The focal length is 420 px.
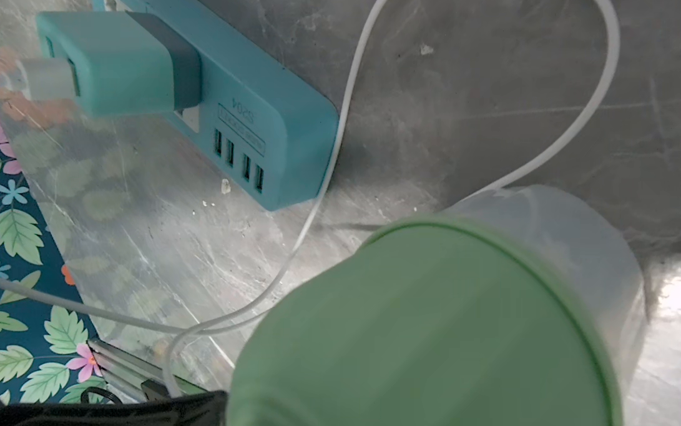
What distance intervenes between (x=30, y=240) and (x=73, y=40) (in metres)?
0.62

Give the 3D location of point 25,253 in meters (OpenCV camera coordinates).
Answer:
(-0.438, 0.062, 0.693)

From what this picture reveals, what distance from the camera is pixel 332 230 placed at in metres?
0.22

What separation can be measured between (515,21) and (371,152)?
2.93 inches

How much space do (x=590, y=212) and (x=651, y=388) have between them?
62 mm

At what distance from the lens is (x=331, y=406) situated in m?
0.07

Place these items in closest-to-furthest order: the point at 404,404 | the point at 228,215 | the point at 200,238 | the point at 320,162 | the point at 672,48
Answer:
the point at 404,404 < the point at 672,48 < the point at 320,162 < the point at 228,215 < the point at 200,238

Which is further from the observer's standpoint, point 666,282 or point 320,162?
point 320,162

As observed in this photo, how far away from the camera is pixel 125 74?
197 mm

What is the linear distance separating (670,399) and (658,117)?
87mm

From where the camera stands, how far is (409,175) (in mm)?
171

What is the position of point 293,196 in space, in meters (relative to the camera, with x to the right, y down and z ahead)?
(-0.019, -0.006, 0.204)

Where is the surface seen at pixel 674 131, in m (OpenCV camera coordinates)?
(0.090, -0.021, 0.102)

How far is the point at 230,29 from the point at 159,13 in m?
0.03

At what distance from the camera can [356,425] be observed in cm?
7.0

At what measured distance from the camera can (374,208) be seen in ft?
0.62

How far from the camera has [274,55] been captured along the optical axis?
20.7cm

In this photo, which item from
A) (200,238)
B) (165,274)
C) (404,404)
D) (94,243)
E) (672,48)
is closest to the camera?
(404,404)

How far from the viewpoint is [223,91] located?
0.20 meters

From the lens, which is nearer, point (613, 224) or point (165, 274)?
point (613, 224)

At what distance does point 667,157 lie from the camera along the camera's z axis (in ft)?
0.34

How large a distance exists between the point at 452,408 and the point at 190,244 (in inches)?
11.49

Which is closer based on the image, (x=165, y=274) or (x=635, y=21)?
(x=635, y=21)
